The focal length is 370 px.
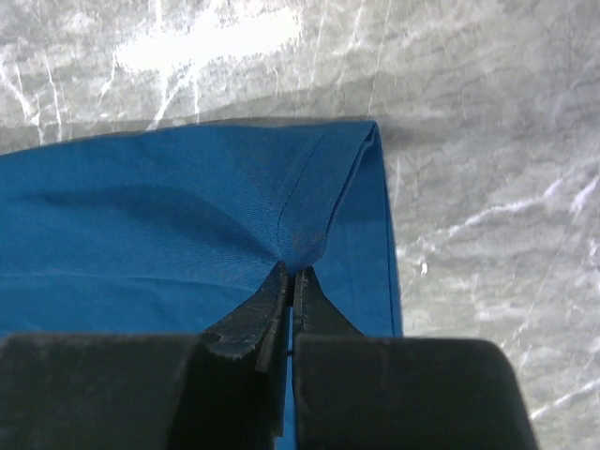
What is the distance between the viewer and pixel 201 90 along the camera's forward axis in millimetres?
208

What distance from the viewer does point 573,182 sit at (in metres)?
0.188

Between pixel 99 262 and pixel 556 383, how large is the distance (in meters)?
0.320

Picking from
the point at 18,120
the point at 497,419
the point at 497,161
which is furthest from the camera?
the point at 18,120

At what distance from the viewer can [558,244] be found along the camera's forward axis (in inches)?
8.09

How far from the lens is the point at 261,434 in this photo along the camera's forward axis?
0.227 feet

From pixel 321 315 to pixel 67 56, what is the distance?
0.747 ft

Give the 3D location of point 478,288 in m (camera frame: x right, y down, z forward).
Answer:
(0.107, 0.041, 0.229)

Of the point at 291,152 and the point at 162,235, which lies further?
the point at 162,235

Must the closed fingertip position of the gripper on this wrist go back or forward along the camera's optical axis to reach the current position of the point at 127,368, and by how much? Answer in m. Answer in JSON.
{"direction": "back", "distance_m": 0.118}

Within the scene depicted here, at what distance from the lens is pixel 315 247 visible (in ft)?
0.471

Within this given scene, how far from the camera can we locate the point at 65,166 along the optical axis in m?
0.237

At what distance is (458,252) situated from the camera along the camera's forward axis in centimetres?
22.1

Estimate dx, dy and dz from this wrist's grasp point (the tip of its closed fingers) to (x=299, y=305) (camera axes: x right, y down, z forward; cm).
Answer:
(0.3, 0.3, -5.3)

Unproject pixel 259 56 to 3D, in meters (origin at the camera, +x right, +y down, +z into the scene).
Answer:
(-0.025, -0.088, 0.193)

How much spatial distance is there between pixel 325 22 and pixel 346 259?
135 mm

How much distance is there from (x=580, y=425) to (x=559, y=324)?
3.84 inches

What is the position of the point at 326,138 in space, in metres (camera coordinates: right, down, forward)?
(0.010, -0.044, 0.189)

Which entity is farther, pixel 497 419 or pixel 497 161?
pixel 497 161

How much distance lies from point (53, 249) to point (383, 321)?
0.753 feet

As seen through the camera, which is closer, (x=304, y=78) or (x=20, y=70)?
(x=304, y=78)

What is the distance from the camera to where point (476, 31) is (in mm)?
167

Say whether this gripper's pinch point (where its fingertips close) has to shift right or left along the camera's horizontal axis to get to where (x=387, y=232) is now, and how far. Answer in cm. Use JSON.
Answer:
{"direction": "right", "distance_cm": 5.4}

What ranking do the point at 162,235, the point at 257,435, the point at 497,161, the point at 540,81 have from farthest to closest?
the point at 162,235, the point at 497,161, the point at 540,81, the point at 257,435

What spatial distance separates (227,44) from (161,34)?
0.038m

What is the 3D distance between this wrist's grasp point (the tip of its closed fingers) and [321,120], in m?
0.092

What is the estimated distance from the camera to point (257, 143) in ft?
0.654
